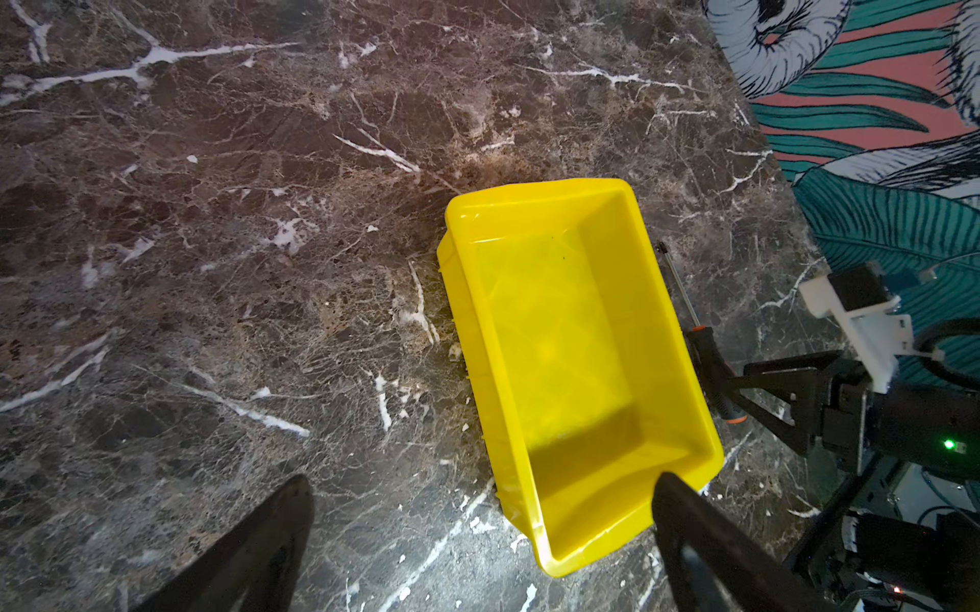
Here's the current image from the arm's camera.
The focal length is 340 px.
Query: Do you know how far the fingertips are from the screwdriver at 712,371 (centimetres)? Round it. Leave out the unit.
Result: 37
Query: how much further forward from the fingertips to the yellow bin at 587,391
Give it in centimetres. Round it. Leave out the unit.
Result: 20
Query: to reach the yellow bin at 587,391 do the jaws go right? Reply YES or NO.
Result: YES
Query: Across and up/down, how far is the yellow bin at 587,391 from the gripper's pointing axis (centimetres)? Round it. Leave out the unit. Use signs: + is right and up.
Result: [10, -14]
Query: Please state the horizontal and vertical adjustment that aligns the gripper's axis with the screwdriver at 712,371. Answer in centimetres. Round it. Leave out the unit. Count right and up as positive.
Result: [25, -14]
